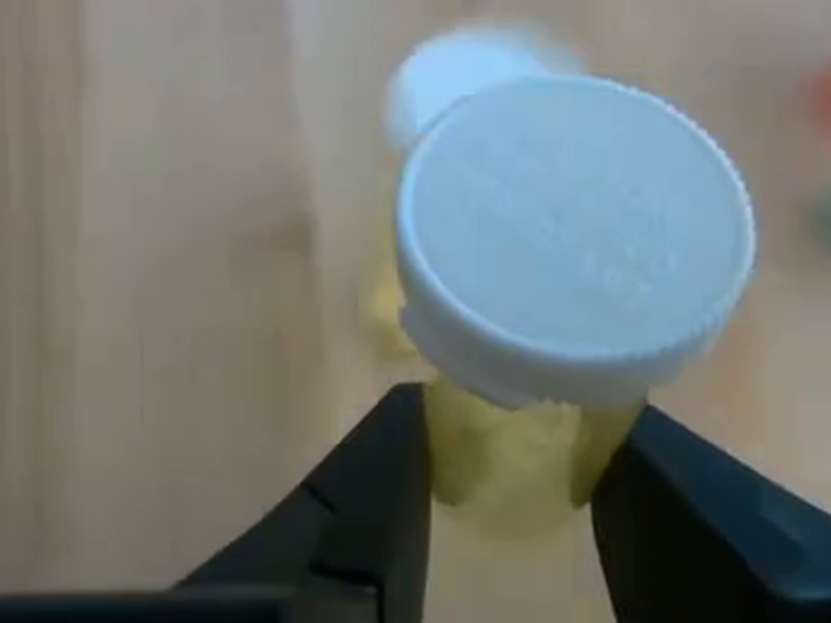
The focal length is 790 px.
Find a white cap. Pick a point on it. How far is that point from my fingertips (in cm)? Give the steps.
Where the fingertips would meet: pixel (528, 426), depth: about 10.9 cm
White cap: pixel (577, 233), depth: about 5.9 cm
Ahead = object depth - fingertip depth = 5.9 - 10.9 = -5.0 cm
Right of the fingertips: about -0.1 cm
Down from the fingertips: about -2.3 cm
Total distance = sqrt(ahead^2 + right^2 + down^2) = sqrt((-5.0)^2 + (-0.1)^2 + (-2.3)^2) = 5.5 cm
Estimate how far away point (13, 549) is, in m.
0.120
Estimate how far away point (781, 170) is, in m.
0.183
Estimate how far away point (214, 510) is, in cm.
12.8
